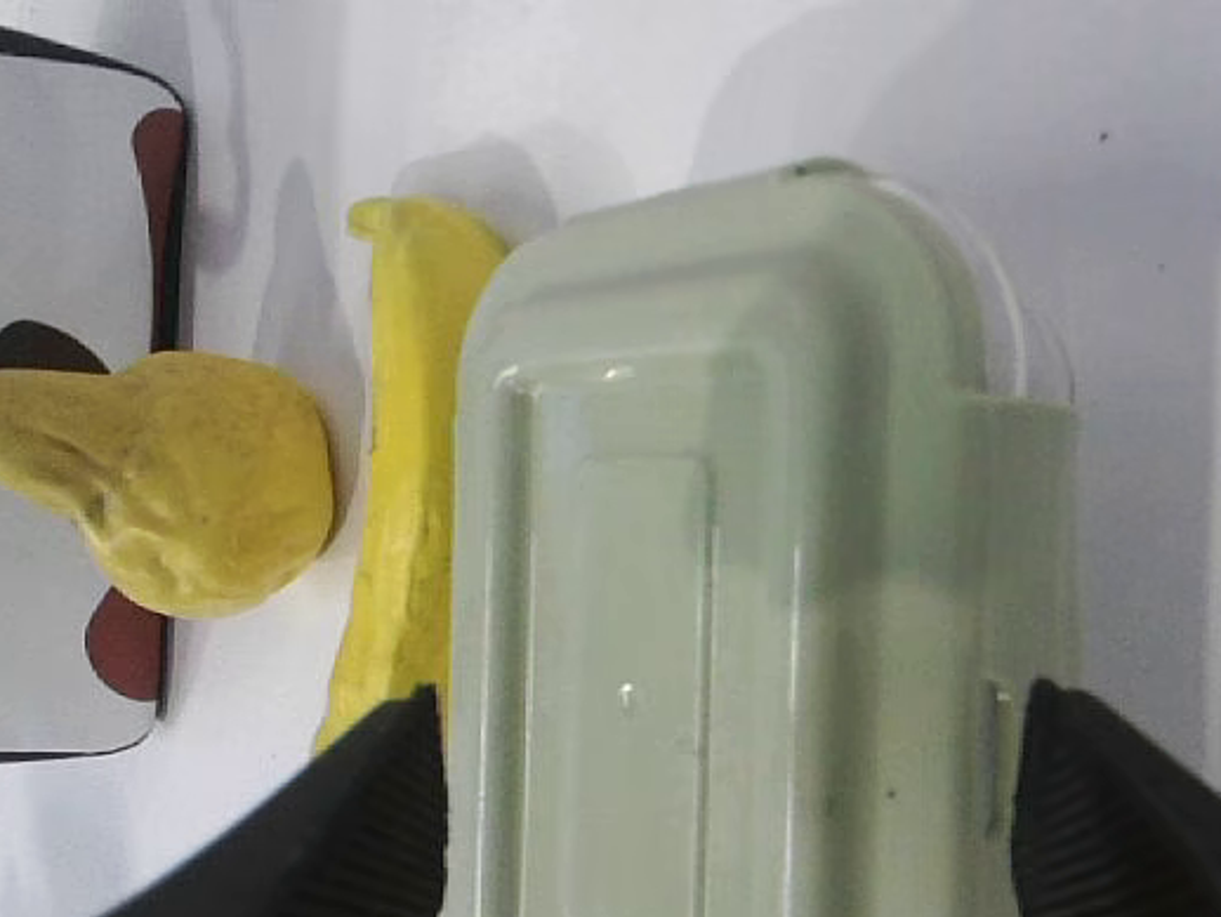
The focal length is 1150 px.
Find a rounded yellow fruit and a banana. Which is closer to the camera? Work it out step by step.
Rounded yellow fruit: at (189, 470), depth ≈ 30.1 cm
Banana: at (434, 248), depth ≈ 25.7 cm
Depths: 25.7 < 30.1
Answer: banana
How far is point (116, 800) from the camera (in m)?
0.46
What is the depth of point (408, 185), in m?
0.31
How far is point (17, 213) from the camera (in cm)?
37.0
